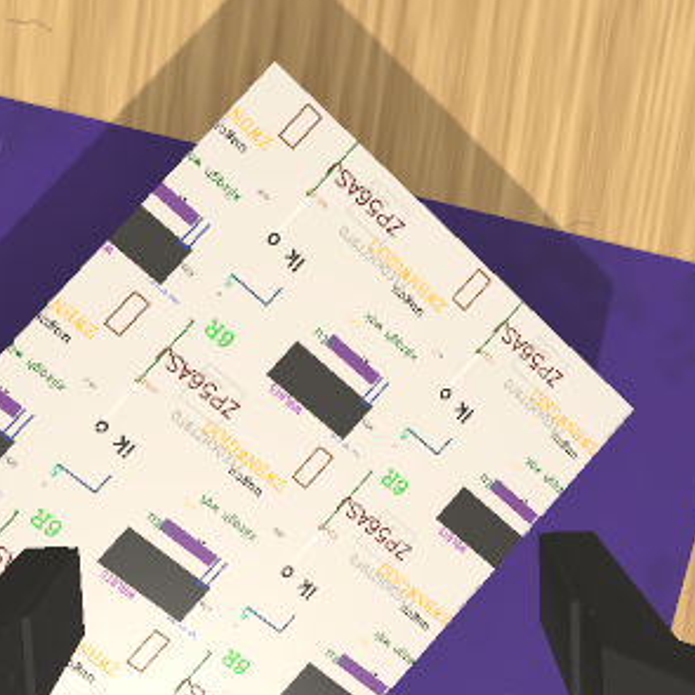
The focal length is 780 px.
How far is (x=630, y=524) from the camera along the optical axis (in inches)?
9.77

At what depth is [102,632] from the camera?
0.654 feet

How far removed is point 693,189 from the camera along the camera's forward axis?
225mm

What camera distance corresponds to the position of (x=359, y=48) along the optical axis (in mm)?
196

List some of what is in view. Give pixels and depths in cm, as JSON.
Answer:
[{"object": "book", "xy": [217, 462], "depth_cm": 19.4}]

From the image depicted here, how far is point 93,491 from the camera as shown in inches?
7.47

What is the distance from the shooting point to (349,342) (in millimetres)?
192

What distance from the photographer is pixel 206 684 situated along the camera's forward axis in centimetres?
20.8
